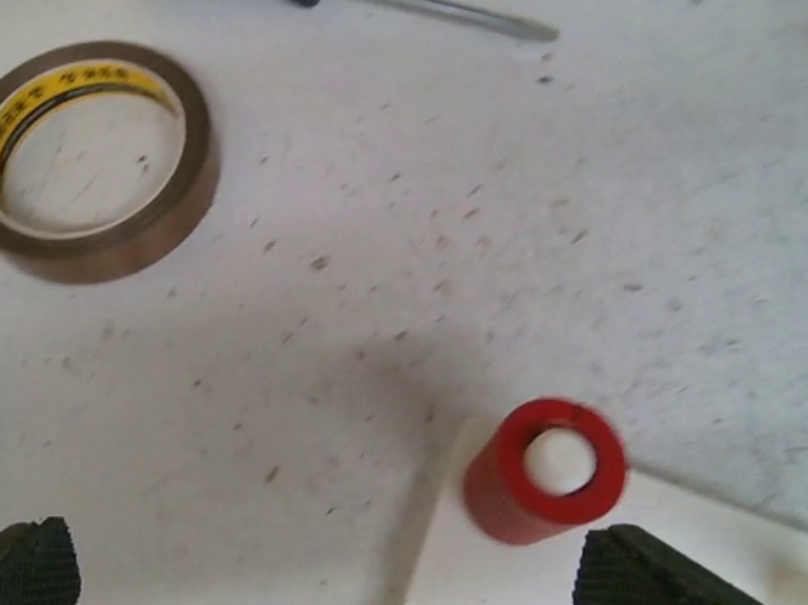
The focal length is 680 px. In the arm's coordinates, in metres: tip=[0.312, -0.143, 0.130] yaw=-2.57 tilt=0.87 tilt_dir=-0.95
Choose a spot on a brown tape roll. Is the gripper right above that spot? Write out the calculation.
Brown tape roll: at (115, 249)
Going straight down, the gripper lands at: (358, 600)
Offset right in the image: about -0.082 m
Offset up in the image: about 0.113 m
Image right, in the arm's axes = (cos(yaw), sin(yaw)) = (cos(-2.57), sin(-2.57)) = (-0.841, -0.541)
Image up, in the arm's axes = (-sin(yaw), cos(yaw)) = (0.541, -0.841)
Move = offset right * image right + offset up * image up = -0.082 * (-0.841, -0.541) + 0.113 * (0.541, -0.841) = (0.130, -0.051) m
Target = tip + move = (0.312, -0.143) + (0.130, -0.051) = (0.442, -0.194) m
Length of the move = sqrt(0.130^2 + (-0.051)^2) = 0.140 m
Lined up (within 0.02 m)? 0.140 >= 0.02, so no
